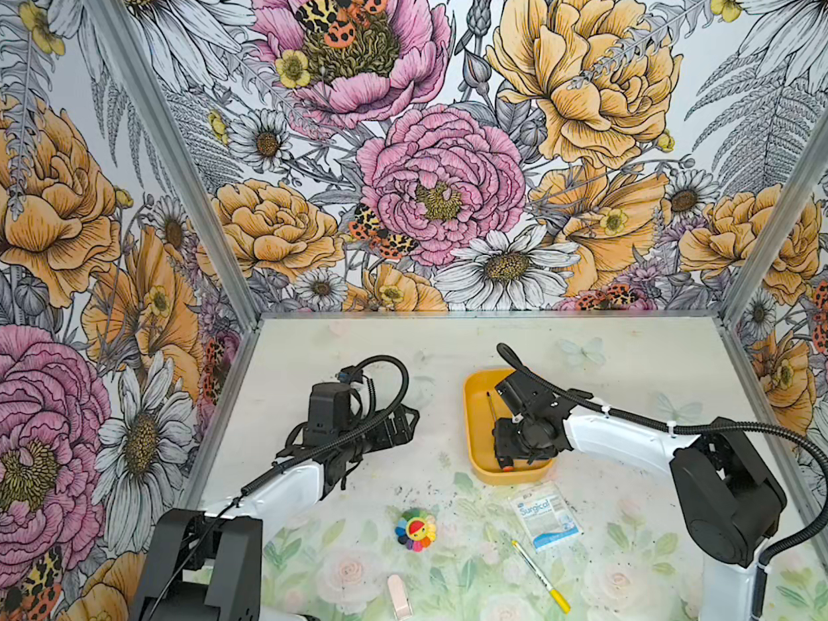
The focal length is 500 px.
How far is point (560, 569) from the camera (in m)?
0.85
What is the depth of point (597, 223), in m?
1.08
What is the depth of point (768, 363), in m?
1.13
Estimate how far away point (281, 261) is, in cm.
115.8
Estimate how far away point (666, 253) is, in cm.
114.8
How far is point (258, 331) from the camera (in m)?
1.22
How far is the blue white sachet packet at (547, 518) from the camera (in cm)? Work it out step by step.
Actual span ≈ 9.8 cm
Endpoints: (534, 492), (560, 543)
Span in the image = √((560 - 534)² + (543 - 492)²) = 57 px
Distance = focal length × actual span / span in the image = 500 × 9.8 / 57 = 86.0 cm
